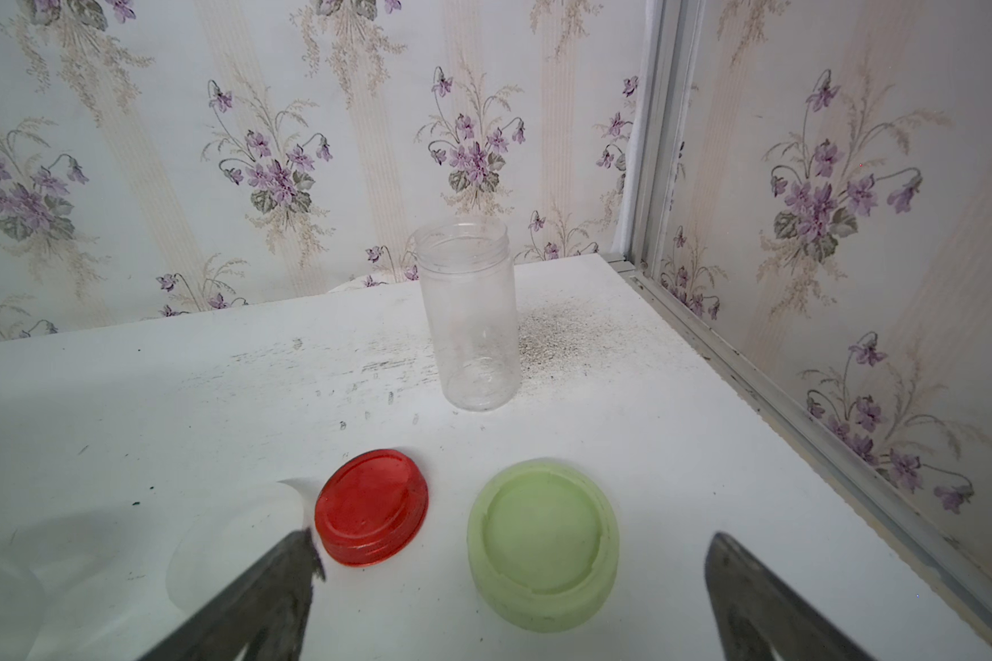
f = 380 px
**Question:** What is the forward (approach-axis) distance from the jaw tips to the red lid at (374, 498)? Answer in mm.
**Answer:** 95

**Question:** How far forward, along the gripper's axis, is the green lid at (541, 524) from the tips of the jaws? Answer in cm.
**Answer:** 8.3

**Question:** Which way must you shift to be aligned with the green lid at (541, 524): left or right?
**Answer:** right

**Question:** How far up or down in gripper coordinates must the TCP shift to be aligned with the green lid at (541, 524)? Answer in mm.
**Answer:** 93 down

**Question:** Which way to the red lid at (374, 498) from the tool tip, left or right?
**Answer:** left

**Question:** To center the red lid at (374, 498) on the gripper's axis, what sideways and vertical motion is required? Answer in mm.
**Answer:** 77 left; 89 down

